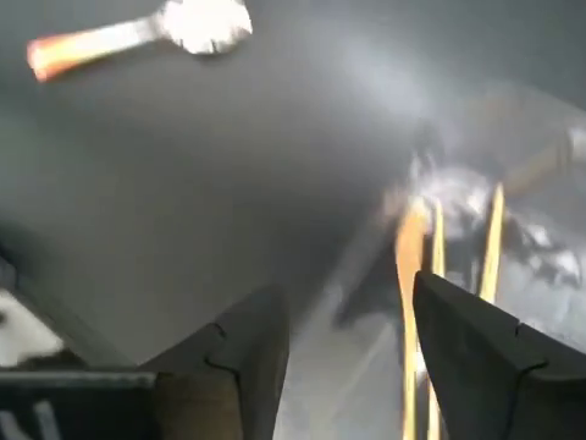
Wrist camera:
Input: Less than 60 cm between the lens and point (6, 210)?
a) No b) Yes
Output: b)
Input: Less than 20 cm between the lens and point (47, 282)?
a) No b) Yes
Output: a)
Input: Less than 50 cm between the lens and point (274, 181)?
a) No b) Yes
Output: b)
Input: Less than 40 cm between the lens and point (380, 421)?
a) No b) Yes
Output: b)
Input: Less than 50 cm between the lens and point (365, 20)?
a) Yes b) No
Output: a)
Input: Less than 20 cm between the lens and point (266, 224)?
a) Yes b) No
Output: b)
